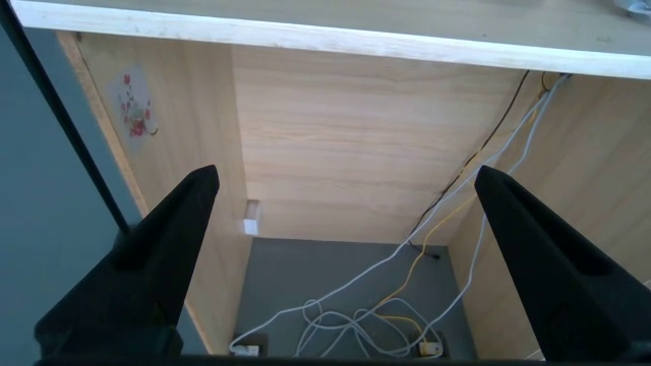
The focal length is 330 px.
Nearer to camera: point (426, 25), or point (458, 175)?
Point (426, 25).
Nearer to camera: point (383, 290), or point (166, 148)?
Point (166, 148).
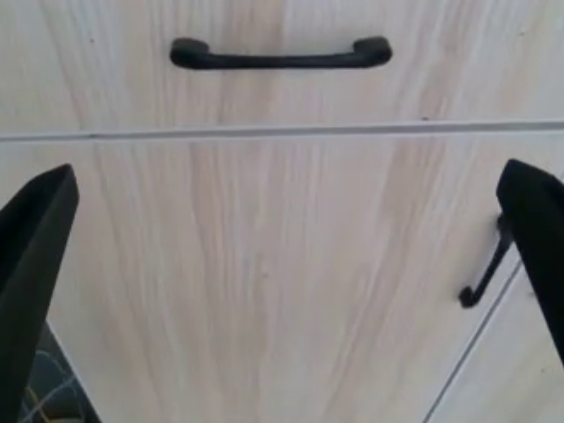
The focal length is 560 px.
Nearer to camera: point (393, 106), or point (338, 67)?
Point (338, 67).
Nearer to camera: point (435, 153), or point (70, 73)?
Point (70, 73).
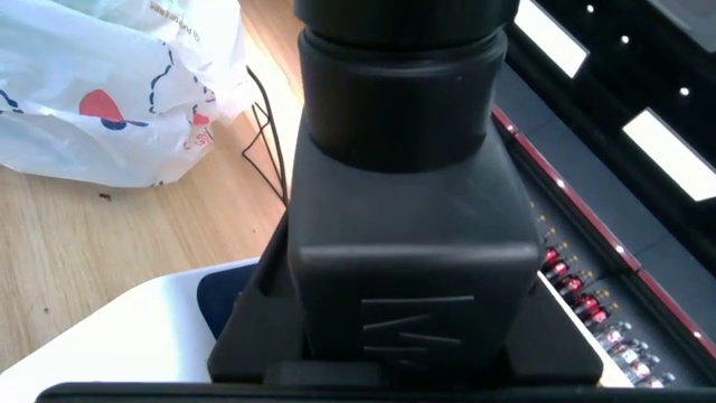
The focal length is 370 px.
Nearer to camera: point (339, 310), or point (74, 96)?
Point (339, 310).
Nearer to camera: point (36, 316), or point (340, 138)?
Point (340, 138).
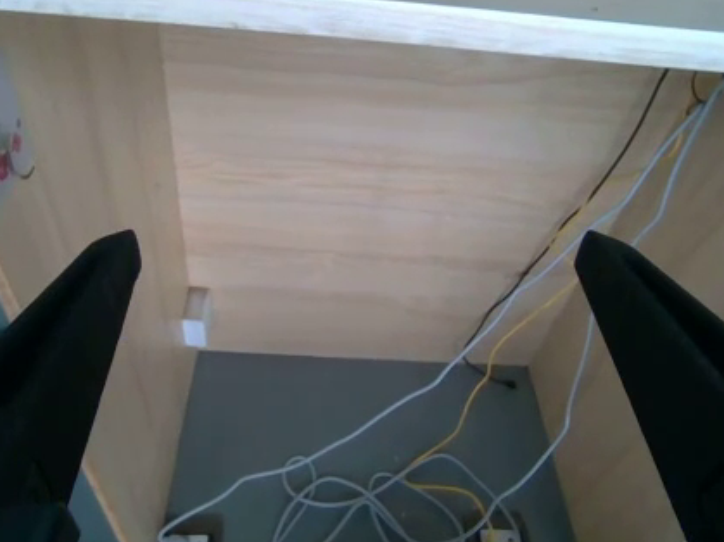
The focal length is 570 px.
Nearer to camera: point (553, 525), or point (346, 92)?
Point (346, 92).
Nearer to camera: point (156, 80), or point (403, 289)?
Point (156, 80).
